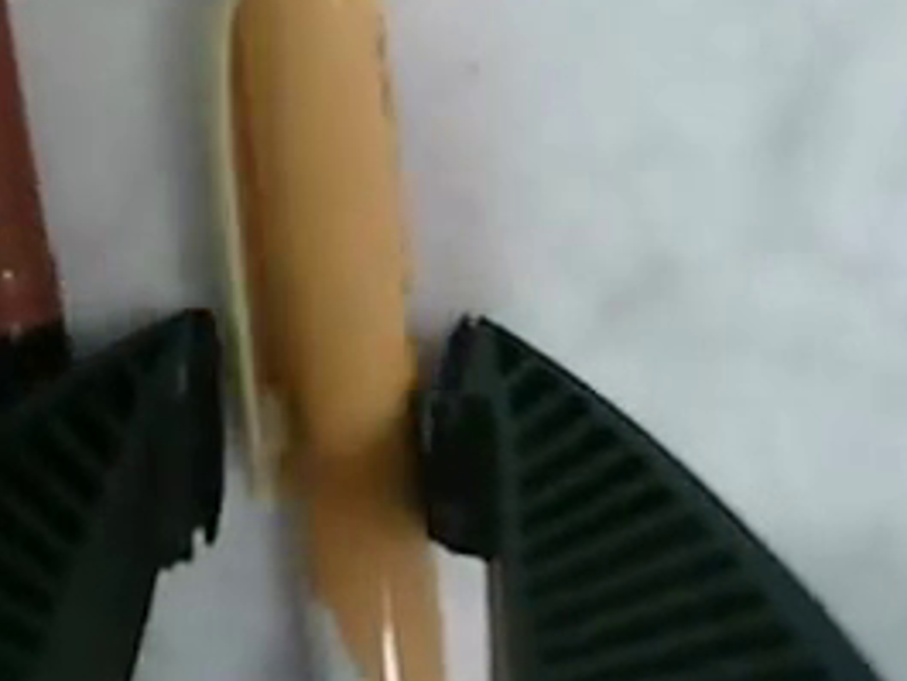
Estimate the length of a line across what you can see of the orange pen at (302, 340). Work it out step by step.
Real span ≈ 1.5 cm
Opposite edges: (237, 347), (407, 331)
Span in the image = √((407 - 237)² + (347 - 331)²) = 171 px
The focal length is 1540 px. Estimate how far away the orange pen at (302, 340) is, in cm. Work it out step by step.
Depth = focal length · real span / span in the image = 1540 · 1.5 / 171 = 13.5 cm
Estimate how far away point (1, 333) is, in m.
0.13
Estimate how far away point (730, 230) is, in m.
0.14
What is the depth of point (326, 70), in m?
0.13
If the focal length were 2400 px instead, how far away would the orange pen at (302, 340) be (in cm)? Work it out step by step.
Depth = focal length · real span / span in the image = 2400 · 1.5 / 171 = 21.1 cm
